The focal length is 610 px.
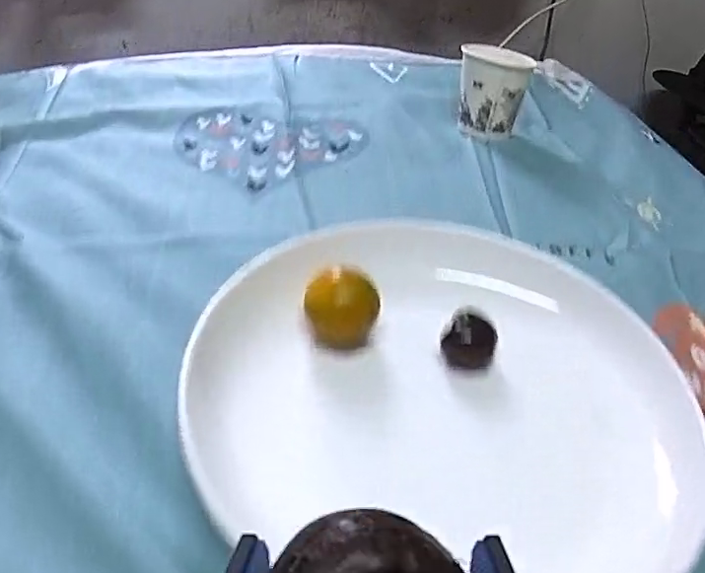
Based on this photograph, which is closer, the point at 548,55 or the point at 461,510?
the point at 461,510

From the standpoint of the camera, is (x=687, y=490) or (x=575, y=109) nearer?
(x=687, y=490)

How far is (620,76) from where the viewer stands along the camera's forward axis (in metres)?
1.288

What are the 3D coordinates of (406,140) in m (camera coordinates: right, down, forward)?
(0.047, -0.132, 0.534)

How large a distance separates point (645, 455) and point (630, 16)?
1267mm

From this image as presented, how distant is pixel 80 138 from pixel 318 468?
1.279 feet

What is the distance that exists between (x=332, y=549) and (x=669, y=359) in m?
0.273

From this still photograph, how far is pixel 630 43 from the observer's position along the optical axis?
4.062 ft

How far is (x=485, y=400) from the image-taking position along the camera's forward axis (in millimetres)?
300

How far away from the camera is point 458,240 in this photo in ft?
1.191

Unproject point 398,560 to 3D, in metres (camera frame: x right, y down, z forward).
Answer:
(0.008, 0.046, 0.095)

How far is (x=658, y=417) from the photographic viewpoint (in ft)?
0.947

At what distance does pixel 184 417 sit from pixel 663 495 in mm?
225

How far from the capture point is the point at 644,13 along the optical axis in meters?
1.197

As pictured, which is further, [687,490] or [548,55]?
[548,55]

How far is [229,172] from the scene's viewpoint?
46.5cm

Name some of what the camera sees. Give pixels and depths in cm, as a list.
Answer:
- small yellow-orange fruit [341,307]: 29.7 cm
- white plate [467,479]: 26.2 cm
- bench [24,381]: 28.0 cm
- small dark fruit [469,338]: 30.5 cm

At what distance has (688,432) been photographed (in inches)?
10.60
